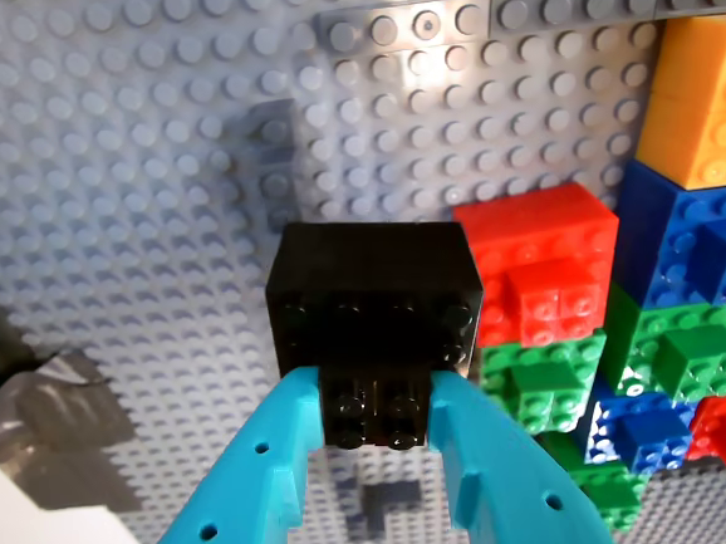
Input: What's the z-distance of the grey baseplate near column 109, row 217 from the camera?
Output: 104 mm
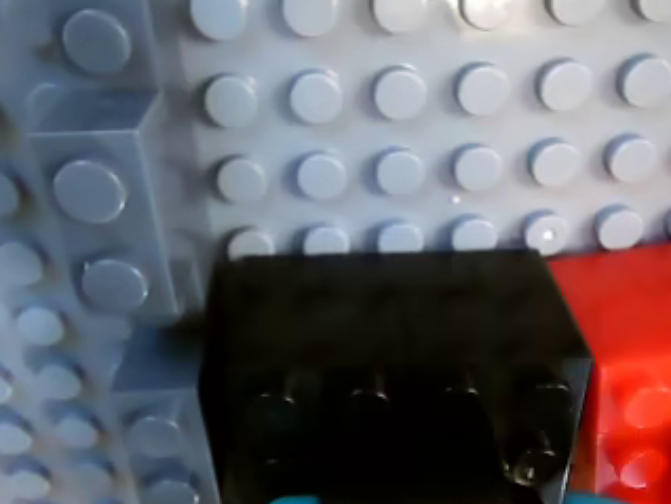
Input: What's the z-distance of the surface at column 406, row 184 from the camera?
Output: 71 mm
